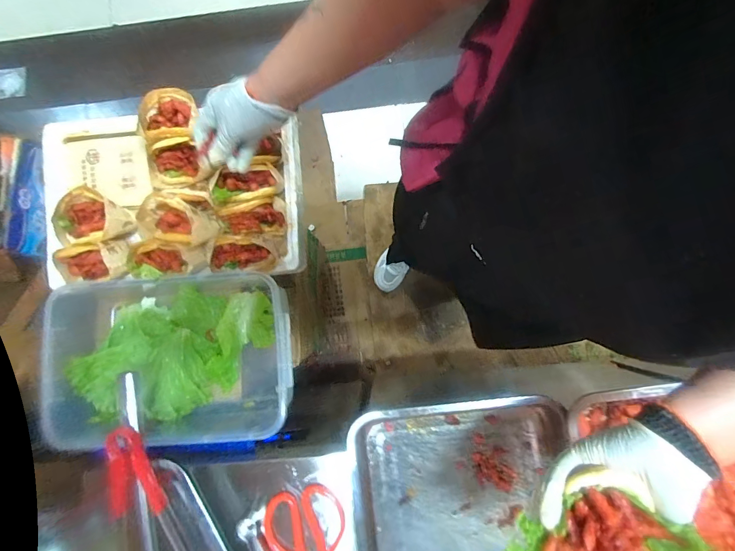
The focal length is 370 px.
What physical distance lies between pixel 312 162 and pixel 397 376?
849 millimetres

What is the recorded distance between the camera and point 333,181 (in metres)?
1.388

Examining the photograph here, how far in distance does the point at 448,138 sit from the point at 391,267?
912 mm

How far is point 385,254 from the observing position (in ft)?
4.372

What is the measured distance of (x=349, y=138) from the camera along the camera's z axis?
1.405 m

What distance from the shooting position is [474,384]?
4.206 ft

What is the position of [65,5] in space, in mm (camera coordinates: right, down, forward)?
(-1213, -1084, 1486)

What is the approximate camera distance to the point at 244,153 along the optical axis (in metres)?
0.501

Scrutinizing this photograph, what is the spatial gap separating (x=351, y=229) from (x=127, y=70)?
3.714 ft

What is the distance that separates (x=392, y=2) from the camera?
0.350m

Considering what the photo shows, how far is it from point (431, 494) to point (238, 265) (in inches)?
17.77

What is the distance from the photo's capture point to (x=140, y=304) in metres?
0.689

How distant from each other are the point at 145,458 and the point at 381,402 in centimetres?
88.2

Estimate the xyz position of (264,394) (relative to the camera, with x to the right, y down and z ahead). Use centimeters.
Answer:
(-19.0, 22.1, 68.6)

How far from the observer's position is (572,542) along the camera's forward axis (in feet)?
1.001

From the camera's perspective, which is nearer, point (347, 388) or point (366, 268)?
point (347, 388)

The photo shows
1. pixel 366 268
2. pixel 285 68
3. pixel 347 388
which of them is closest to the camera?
pixel 285 68

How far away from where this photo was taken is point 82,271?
2.046 feet

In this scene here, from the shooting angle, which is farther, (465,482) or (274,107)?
(465,482)

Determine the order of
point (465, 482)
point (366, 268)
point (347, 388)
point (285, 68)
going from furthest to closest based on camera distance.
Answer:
point (366, 268), point (347, 388), point (465, 482), point (285, 68)

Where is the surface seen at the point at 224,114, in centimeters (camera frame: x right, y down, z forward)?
(-17.3, -19.5, 44.8)

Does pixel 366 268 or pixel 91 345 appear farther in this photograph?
pixel 366 268

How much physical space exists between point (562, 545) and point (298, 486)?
347mm
